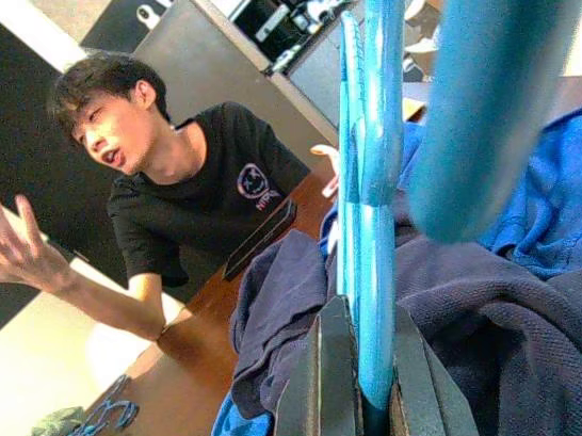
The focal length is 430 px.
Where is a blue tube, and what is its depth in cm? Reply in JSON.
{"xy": [505, 48], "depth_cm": 4.9}
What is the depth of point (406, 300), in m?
0.172
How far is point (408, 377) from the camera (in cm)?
7.5
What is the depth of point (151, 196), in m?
0.951
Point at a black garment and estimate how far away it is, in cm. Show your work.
Location: (209, 212)
Edges: (123, 256), (273, 133)
Apparent size = √((273 - 123)² + (256 - 133)²) = 194 px
Physical size ≈ 43.5 cm
Depth = focal length · physical size / apparent size = 430 · 43.5 / 194 = 96.4 cm
